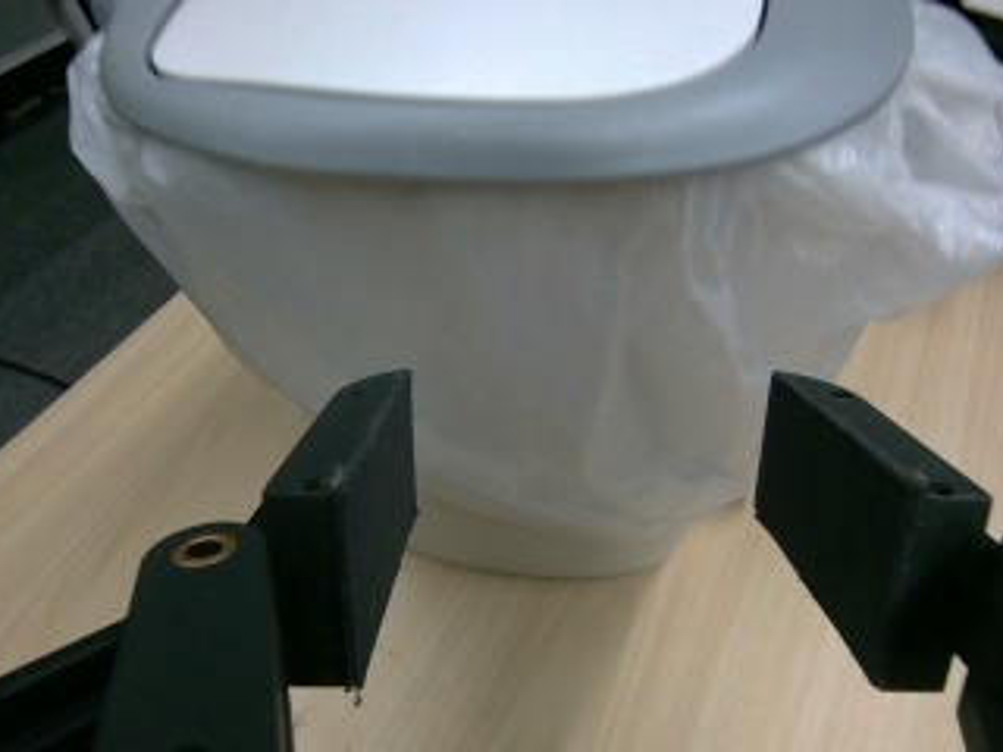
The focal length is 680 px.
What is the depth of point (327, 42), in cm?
15.5
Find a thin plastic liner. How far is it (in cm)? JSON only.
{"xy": [590, 308], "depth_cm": 16.1}
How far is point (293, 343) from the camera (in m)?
0.19
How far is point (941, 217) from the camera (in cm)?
15.7
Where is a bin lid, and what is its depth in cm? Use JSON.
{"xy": [434, 89], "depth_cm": 14.0}
